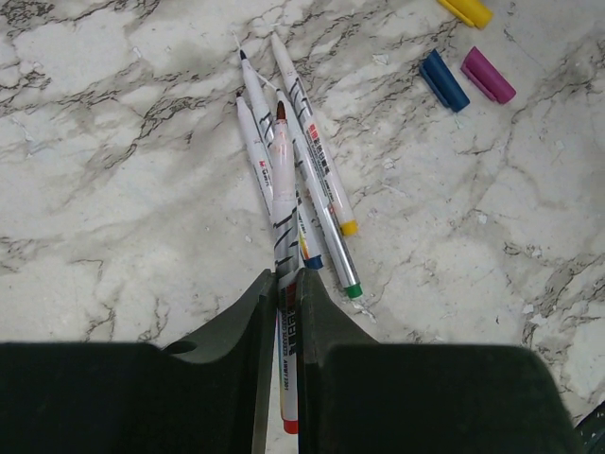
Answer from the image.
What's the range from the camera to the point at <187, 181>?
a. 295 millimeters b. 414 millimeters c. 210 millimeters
c. 210 millimeters
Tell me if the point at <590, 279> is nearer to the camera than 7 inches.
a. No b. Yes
a. No
